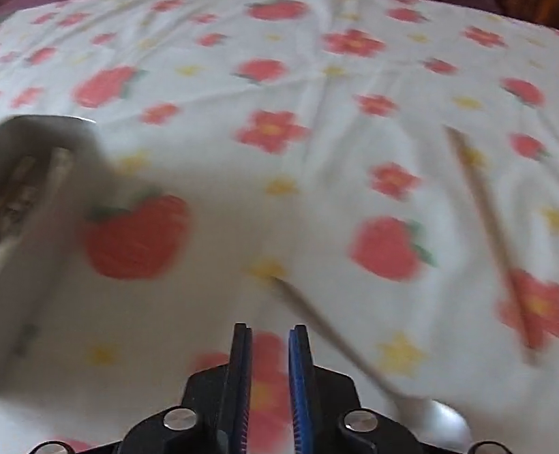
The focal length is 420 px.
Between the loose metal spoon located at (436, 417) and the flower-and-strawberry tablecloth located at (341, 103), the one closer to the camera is the loose metal spoon.
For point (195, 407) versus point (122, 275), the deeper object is point (122, 275).
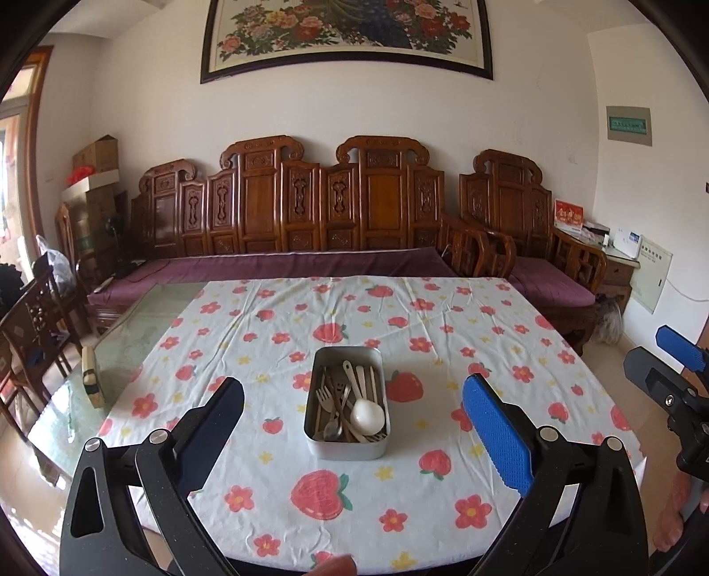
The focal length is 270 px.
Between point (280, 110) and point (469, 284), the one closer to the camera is point (469, 284).
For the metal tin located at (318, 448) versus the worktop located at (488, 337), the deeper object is the worktop.
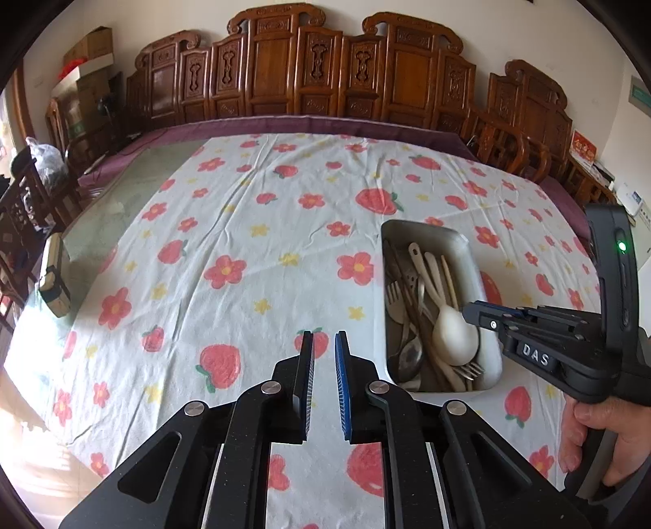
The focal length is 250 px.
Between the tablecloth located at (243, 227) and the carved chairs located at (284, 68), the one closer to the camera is the tablecloth.
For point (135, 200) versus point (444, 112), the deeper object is point (444, 112).
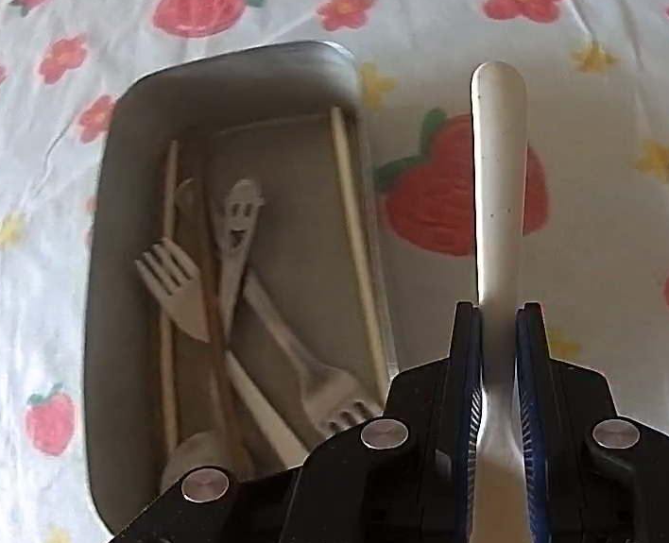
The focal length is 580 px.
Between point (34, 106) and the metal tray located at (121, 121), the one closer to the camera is the metal tray located at (121, 121).
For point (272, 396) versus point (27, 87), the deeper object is point (27, 87).
